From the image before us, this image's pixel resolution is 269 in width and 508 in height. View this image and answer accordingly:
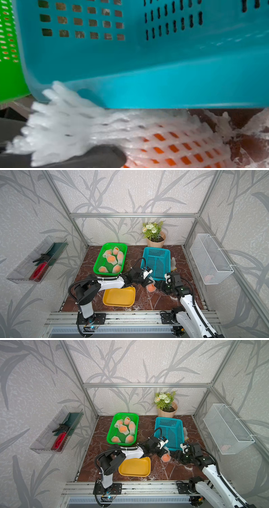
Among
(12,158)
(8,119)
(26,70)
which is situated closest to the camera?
(12,158)

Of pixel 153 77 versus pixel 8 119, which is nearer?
pixel 153 77

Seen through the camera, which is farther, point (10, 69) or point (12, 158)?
point (10, 69)

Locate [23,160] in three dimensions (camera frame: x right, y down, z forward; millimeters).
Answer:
(-54, 36, 113)

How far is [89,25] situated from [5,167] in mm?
149

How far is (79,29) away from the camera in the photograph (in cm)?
22.7

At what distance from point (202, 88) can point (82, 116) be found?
0.218 feet

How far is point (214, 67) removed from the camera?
0.243 feet

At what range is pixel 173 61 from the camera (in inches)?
3.48

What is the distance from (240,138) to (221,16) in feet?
0.30

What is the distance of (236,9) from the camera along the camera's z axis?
0.559 ft

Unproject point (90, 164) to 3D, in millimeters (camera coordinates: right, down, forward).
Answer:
(-23, 39, 115)

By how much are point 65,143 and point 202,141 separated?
0.257 ft

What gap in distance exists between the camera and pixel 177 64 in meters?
0.09

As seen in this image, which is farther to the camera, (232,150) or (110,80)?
(232,150)

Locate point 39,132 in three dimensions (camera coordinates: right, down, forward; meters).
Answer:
(-0.044, 0.022, 0.111)

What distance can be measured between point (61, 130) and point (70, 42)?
124mm

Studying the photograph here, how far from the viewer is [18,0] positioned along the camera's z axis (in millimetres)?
208

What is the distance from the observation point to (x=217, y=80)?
7.3 cm

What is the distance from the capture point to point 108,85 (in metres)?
0.12

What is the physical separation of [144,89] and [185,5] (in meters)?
0.13

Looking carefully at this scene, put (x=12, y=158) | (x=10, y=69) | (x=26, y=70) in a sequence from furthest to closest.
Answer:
(x=10, y=69) → (x=26, y=70) → (x=12, y=158)

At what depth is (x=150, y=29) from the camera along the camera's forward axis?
0.24 m
